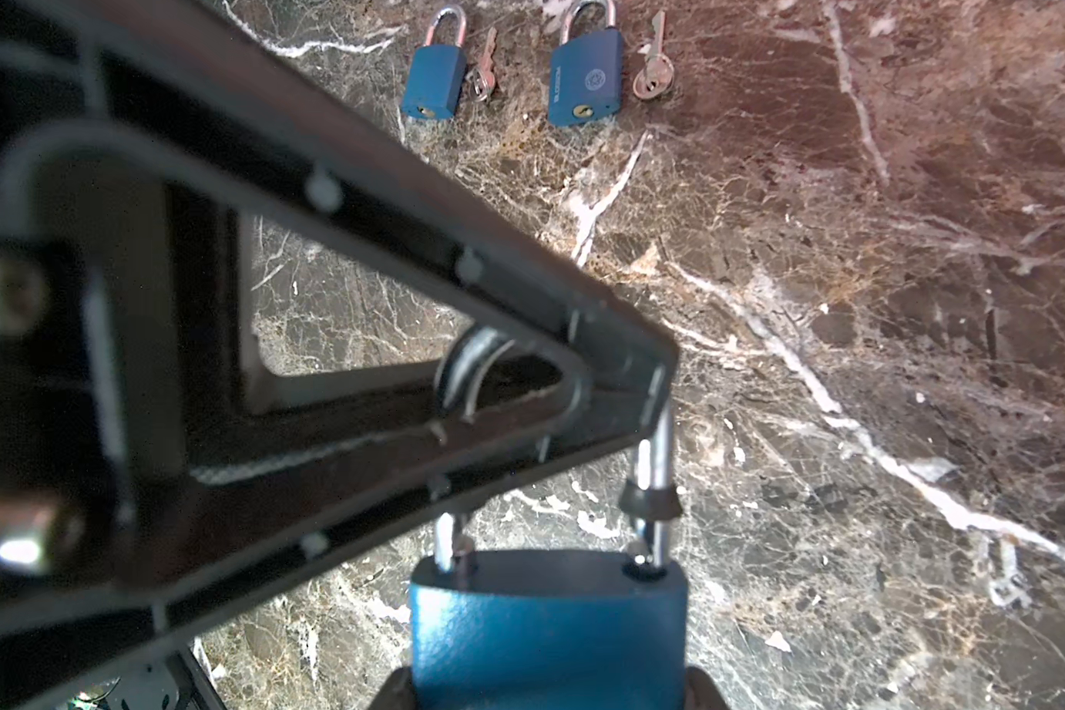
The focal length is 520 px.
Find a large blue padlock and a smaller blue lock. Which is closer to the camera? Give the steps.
Large blue padlock: pixel (549, 638), depth ~ 7.8 cm
Smaller blue lock: pixel (436, 69), depth ~ 30.6 cm
Compare the depths: 7.8 < 30.6
Closer to the camera: large blue padlock
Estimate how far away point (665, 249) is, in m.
0.24
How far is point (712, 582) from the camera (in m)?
0.22
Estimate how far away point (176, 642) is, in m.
0.05
